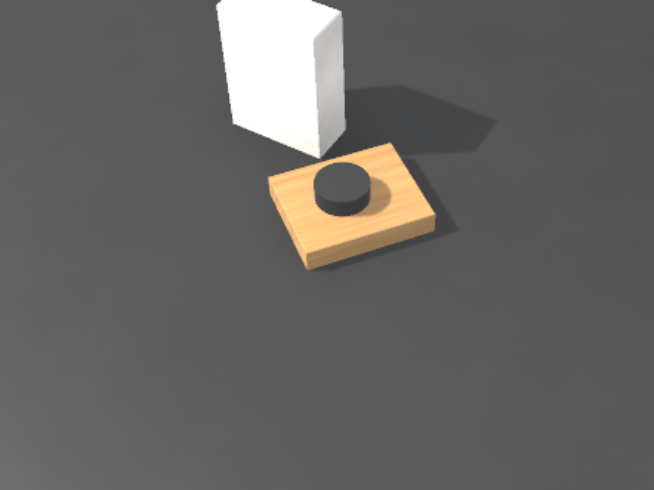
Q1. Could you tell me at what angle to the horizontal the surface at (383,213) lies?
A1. 0°

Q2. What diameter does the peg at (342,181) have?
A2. 0.03 meters

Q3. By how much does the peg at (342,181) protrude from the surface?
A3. 0.01 meters

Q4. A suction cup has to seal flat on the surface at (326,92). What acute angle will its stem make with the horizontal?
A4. 0°

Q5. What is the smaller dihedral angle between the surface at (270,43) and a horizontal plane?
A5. 90°

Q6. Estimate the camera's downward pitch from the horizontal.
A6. 48°

